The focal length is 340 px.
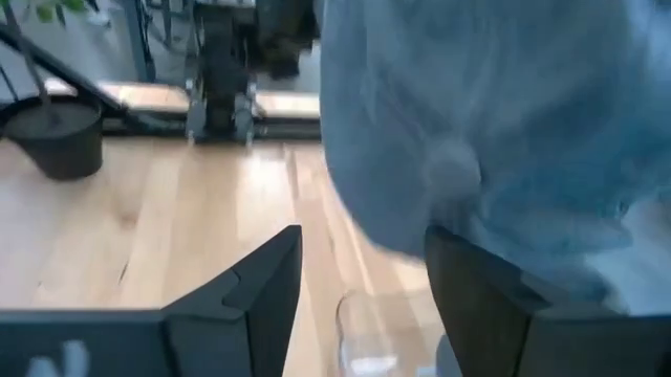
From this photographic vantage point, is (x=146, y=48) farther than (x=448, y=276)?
Yes

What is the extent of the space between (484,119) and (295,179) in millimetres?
554

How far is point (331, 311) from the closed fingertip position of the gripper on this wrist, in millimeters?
381

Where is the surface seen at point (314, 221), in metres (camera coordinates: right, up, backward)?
(-0.033, -0.054, -0.570)

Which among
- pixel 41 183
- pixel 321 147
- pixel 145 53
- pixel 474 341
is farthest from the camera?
pixel 145 53

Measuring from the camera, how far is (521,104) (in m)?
0.088

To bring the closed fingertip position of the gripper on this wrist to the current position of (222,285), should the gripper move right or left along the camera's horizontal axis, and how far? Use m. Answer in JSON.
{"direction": "left", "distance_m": 0.032}

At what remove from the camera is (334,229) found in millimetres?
566

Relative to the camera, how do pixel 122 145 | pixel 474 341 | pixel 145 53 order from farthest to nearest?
pixel 145 53, pixel 122 145, pixel 474 341

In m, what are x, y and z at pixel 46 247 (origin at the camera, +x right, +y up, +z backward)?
(-0.379, -0.077, -0.446)

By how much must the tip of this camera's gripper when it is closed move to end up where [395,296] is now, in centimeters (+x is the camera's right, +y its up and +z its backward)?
(8.0, -13.8, -38.7)

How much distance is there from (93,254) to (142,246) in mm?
58

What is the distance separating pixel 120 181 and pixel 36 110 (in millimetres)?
150

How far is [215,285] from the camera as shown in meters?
0.067

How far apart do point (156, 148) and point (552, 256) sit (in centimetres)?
66.2

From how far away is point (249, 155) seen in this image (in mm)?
660

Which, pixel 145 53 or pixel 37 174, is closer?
pixel 37 174

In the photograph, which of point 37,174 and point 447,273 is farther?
point 37,174

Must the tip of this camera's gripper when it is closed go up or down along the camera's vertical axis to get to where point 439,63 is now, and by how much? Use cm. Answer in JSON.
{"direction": "up", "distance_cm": 5.2}

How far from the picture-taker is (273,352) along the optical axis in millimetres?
73

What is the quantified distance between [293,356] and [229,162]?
0.367m

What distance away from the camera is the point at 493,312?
0.070m

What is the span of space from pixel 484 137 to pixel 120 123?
697mm

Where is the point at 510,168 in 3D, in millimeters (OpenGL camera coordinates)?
(50, 6, -96)

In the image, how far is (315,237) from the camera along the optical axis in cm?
54.6

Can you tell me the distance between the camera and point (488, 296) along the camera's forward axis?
7.1 centimetres

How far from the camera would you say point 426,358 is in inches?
17.18
